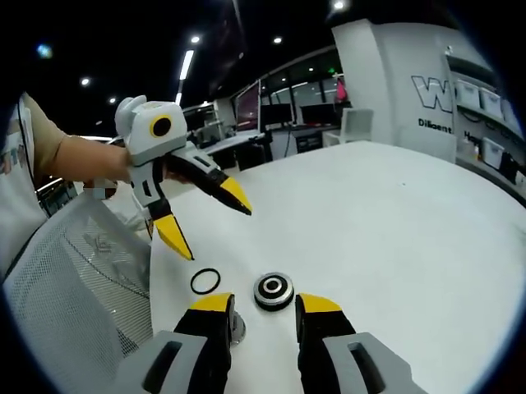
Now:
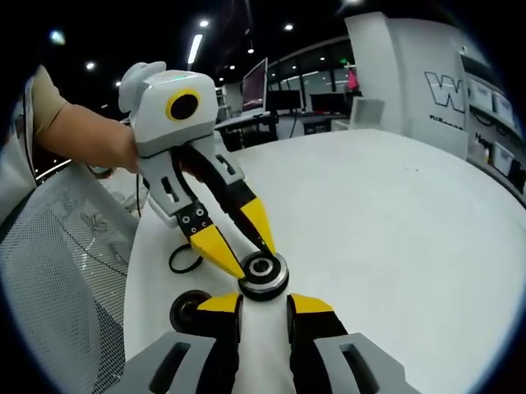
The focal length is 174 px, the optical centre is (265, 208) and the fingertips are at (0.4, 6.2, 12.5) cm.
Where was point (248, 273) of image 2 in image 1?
[262, 290]
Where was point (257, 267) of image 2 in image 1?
[269, 285]
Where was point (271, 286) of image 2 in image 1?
[280, 300]
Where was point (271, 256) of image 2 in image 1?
[280, 277]
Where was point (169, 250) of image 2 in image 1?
[187, 271]
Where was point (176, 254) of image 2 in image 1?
[196, 276]
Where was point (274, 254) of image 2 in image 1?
[282, 276]
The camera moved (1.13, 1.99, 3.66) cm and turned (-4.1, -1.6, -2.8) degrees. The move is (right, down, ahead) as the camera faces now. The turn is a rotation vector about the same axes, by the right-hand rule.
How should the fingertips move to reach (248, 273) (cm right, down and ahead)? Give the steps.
Same point in image 1: (262, 290)
Lens distortion: small
Without the rotation = (262, 290) rotated by (4.1, 1.6, 2.8) degrees = (263, 275)
Disparity in x = 263 − 248 = 15 px
Pixels from centre = 263 − 265 = -2 px
Depth = (focal length × move right − pixels from centre × move ahead) / disparity = (174 × 1.13 − (-2) × 3.66) / 15 = (196.62 − (-7.32)) / 15 = 203.94 / 15 = 13.6 cm
Right of the camera ≈ -1.4 cm
Down from the camera ≈ 5.4 cm
From the fingertips = (right, down, depth) − fingertips = (-1.4, 5.4, 13.6) − (0.4, 6.2, 12.5) = (-1.8, -0.8, 1.1) cm
Would the fingertips close on that exact spot? maybe
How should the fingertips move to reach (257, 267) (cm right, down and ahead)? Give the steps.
Same point in image 1: (269, 285)
Lens distortion: small
Without the rotation = (269, 285) rotated by (4.1, 1.6, 2.8) degrees = (270, 271)
Disparity in x = 270 − 257 = 13 px
Pixels from centre = 270 − 265 = 5 px
Depth = (focal length × move right − pixels from centre × move ahead) / disparity = (174 × 1.13 − 5 × 3.66) / 13 = (196.62 − 18.3) / 13 = 178.32 / 13 = 13.7 cm
Right of the camera ≈ -0.6 cm
Down from the camera ≈ 4.9 cm
From the fingertips = (right, down, depth) − fingertips = (-0.6, 4.9, 13.7) − (0.4, 6.2, 12.5) = (-1.0, -1.3, 1.2) cm
Would the fingertips close on that exact spot? maybe
